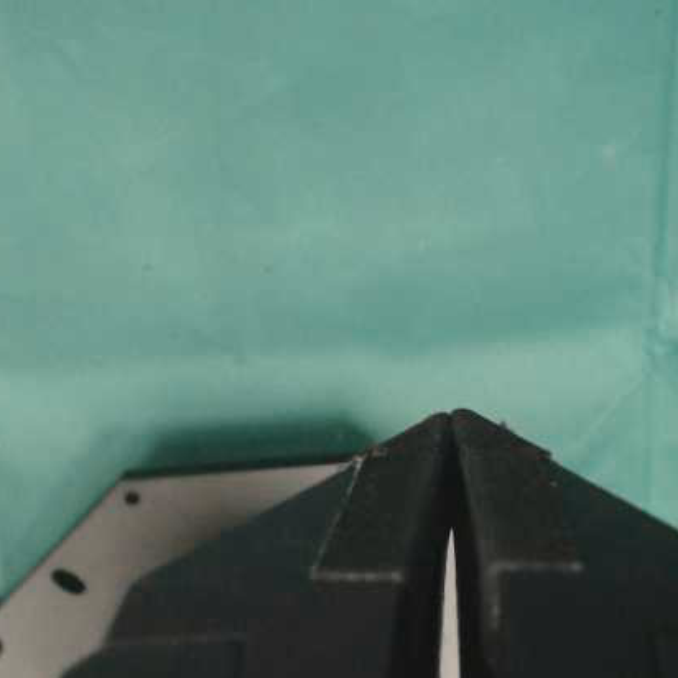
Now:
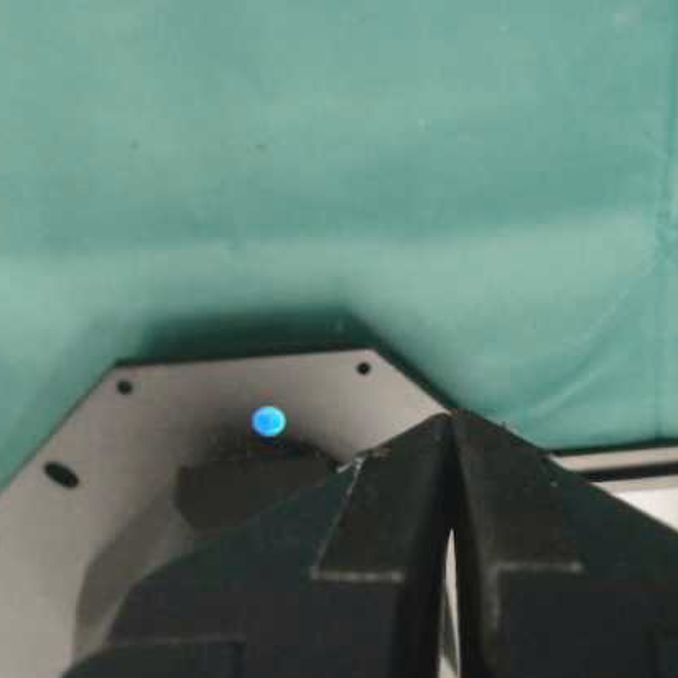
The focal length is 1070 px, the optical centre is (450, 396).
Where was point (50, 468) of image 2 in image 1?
[57, 574]
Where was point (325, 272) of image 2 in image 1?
[326, 385]
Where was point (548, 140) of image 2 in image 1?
[542, 262]
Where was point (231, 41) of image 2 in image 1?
[240, 172]
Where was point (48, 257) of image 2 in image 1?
[60, 371]
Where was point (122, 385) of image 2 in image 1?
[130, 496]
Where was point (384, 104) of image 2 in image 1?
[385, 229]
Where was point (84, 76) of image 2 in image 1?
[99, 204]
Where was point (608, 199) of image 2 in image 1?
[599, 317]
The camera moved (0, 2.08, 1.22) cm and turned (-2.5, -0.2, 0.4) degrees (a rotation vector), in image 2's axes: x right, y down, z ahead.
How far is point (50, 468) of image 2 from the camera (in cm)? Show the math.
Match in image 1: (57, 574)
Lens distortion: small
With the camera's turn undone = (57, 574) rotated by (2.5, 0.2, -0.4) degrees = (65, 529)
Disparity in y = 529 - 468 = 61 px
Pixels from centre = 529 - 396 = 133 px
Depth = (focal length * move down - pixels from centre * move ahead) / disparity = (1070 * 2.08 - 133 * 1.22) / 61 = (2225.6 - 162.26) / 61 = 2063.34 / 61 = 33.8 cm
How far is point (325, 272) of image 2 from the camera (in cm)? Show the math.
Match in image 1: (326, 385)
Lens distortion: small
With the camera's turn undone = (326, 385) rotated by (2.5, 0.2, -0.4) degrees = (329, 339)
Disparity in y = 339 - 272 = 67 px
Pixels from centre = 339 - 396 = -57 px
Depth = (focal length * move down - pixels from centre * move ahead) / disparity = (1070 * 2.08 - (-57) * 1.22) / 67 = (2225.6 - (-69.54)) / 67 = 2295.14 / 67 = 34.3 cm
